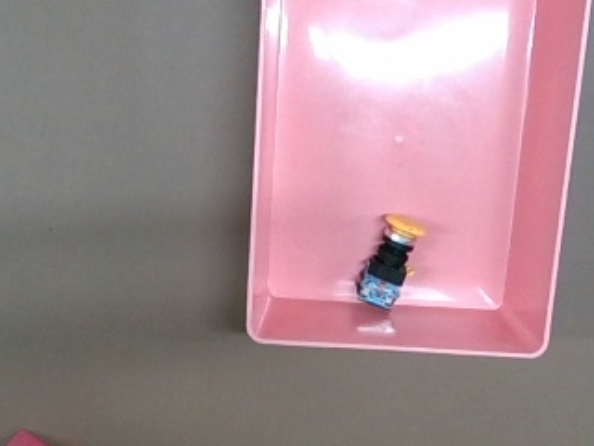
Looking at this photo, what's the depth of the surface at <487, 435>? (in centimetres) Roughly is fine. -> approximately 69 centimetres
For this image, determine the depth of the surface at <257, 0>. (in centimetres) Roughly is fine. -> approximately 62 centimetres
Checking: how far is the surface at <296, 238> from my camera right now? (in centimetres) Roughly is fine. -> approximately 66 centimetres
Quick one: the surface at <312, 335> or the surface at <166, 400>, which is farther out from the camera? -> the surface at <166, 400>
